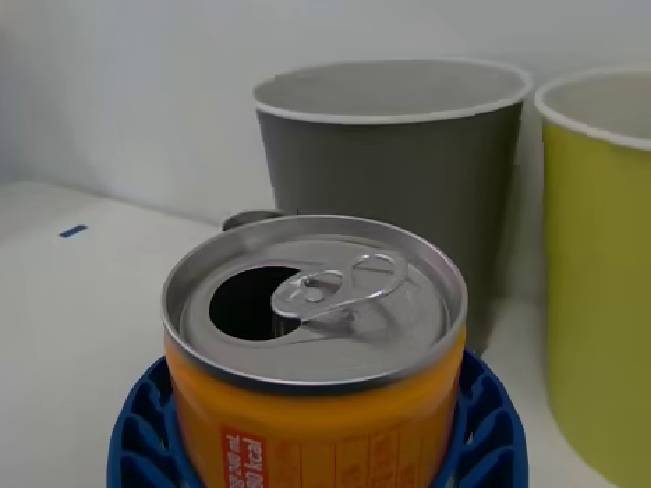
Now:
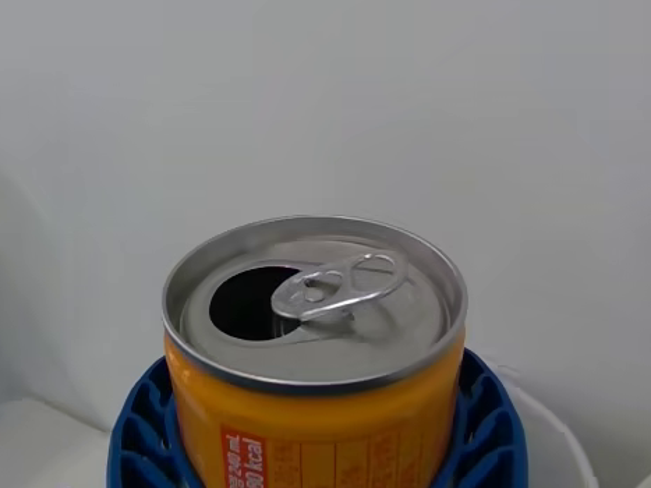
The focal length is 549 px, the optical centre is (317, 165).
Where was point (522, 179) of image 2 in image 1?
out of view
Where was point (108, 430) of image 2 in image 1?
[112, 192]
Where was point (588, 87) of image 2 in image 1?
out of view
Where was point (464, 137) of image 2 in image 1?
out of view
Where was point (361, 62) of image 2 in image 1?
out of view
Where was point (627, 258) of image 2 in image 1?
out of view
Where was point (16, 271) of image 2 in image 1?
[32, 44]
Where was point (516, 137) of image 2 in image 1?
out of view
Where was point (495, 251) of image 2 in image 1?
out of view
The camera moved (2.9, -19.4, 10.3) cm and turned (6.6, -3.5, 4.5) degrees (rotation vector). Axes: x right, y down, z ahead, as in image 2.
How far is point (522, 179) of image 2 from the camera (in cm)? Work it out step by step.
Same point in image 1: out of view, so can't triangulate
Depth by eye ≈ 32.2 cm
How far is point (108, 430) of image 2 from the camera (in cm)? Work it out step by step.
Same point in image 1: (112, 192)
Lens distortion: small
Without the rotation = (112, 192) rotated by (-6.6, 3.5, -4.5) degrees = (152, 269)
Parallax in y = 269 − 430 = -161 px
Pixels from centre = 269 − 165 = 104 px
Depth = (focal length × move down − pixels from centre × move ahead) ÷ parallax = (549 × (-19.4) − 104 × 10.3) ÷ (-161) = (-10650.6 − 1071.2) ÷ (-161) = -11721.8 ÷ (-161) = 72.8 cm
